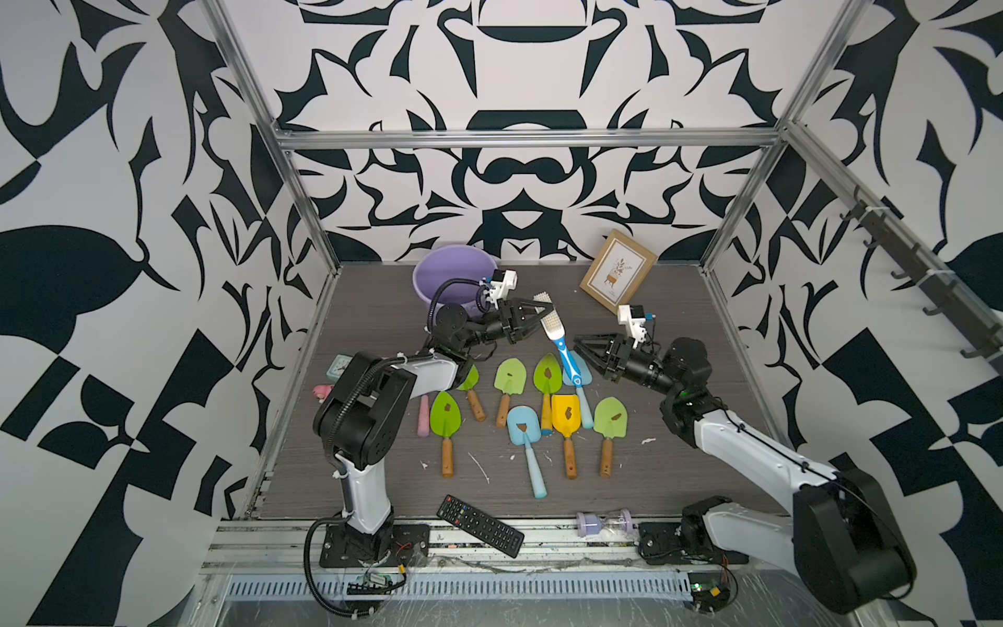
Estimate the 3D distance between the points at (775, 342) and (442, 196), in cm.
93.3
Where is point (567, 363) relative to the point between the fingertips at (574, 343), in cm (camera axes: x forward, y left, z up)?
-0.7, 1.5, -3.8
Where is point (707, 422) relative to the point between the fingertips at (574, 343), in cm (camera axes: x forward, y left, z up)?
-15.9, -17.1, -10.5
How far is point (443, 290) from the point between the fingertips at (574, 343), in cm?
26.6
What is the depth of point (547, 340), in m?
0.761
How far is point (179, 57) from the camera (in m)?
0.682
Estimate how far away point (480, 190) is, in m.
1.070
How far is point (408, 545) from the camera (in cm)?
74.9
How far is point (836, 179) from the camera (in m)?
0.768
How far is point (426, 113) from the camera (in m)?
0.911
